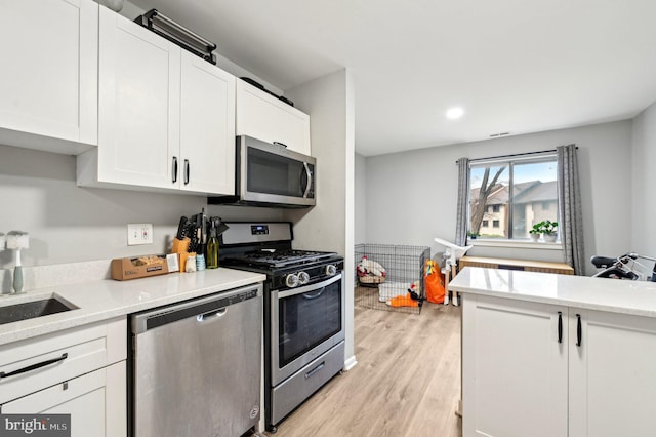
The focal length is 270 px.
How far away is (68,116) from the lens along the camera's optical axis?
3.83 ft

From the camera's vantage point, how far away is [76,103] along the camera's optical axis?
3.90ft

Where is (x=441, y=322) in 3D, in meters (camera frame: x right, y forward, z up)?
(1.36, 3.29, -1.25)

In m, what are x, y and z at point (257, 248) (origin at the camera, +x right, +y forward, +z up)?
(-0.58, 2.25, -0.25)

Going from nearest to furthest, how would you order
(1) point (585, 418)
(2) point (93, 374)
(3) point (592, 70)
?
(2) point (93, 374), (1) point (585, 418), (3) point (592, 70)

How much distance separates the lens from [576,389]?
48.6 inches

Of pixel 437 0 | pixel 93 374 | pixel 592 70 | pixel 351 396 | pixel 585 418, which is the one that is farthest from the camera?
pixel 592 70

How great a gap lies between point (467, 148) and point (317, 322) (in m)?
3.91

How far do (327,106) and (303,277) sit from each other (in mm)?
1483

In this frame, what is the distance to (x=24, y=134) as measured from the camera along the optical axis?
1098 mm

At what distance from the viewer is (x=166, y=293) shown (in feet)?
3.97

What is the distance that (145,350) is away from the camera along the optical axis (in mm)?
1089

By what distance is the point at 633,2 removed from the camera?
1.59m

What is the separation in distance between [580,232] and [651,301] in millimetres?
3049

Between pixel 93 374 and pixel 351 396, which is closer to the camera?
pixel 93 374

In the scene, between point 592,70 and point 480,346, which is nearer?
point 480,346

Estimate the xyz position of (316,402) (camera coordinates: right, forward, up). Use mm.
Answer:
(-79, 1846, -1238)

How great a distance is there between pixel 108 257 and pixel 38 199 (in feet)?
1.36

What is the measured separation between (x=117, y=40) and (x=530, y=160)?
487cm

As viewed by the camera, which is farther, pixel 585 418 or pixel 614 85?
pixel 614 85

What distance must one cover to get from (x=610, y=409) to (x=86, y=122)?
2.60 m

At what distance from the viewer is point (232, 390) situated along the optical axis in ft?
4.61

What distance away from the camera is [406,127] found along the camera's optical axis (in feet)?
12.4
